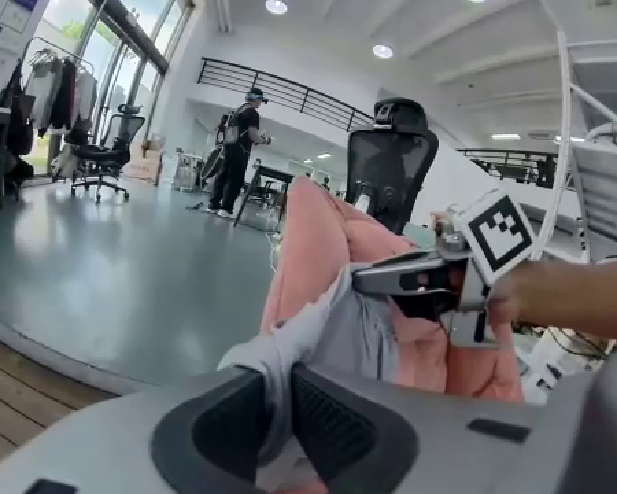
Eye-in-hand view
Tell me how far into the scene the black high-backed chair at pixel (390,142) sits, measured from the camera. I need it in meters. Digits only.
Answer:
0.977
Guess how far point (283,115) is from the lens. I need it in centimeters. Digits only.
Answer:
534.4
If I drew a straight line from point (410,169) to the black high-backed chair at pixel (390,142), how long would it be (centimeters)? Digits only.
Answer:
18.1
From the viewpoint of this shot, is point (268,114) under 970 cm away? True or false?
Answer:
true
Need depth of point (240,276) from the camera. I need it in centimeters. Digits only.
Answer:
121.2
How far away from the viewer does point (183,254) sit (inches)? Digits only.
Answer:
47.4
